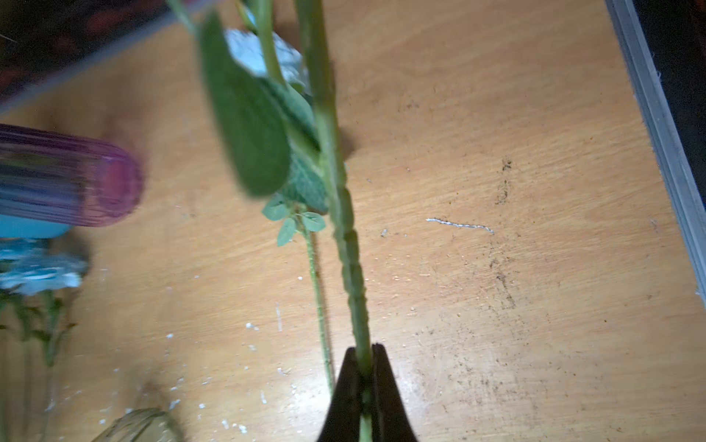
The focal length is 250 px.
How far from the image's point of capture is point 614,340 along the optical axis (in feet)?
0.708

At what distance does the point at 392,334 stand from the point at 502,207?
0.525 feet

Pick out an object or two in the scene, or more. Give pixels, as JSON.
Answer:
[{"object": "stem", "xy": [344, 249]}]

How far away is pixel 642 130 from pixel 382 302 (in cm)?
27.4

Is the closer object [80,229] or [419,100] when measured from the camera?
[419,100]

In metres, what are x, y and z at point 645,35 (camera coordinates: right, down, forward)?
(0.258, -0.152, 0.220)

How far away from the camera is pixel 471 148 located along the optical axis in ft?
0.804

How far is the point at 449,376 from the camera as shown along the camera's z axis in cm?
24.4

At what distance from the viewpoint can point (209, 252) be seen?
309mm

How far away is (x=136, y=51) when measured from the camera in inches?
13.68

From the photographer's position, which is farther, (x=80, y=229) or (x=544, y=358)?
(x=80, y=229)

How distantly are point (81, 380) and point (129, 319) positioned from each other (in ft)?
0.391

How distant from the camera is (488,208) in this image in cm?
24.0

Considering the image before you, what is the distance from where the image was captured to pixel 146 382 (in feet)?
1.065

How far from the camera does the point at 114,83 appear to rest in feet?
1.162

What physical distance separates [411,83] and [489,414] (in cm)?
31.5

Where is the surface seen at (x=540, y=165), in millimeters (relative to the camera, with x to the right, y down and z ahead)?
(172, -47, 232)

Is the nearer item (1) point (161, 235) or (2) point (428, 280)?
(2) point (428, 280)
